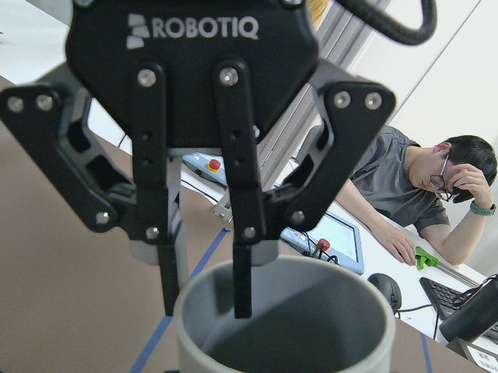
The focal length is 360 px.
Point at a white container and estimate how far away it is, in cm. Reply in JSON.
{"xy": [320, 318], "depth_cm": 18.1}
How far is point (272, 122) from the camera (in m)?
0.130
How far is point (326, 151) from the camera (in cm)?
13.0
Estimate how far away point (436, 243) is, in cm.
130.4
